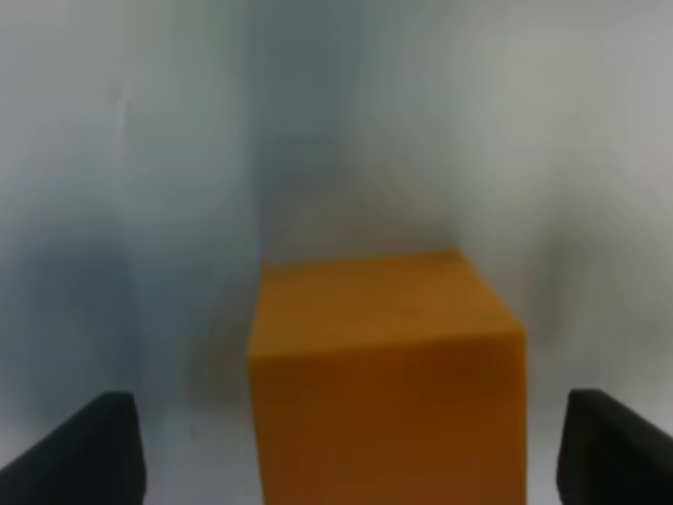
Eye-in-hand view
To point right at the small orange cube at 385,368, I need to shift 0.003 metres right and 0.025 metres up.
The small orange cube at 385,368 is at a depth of 0.093 metres.
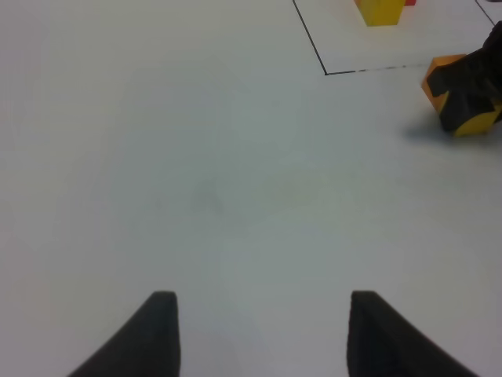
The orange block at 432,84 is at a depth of 0.464 metres.
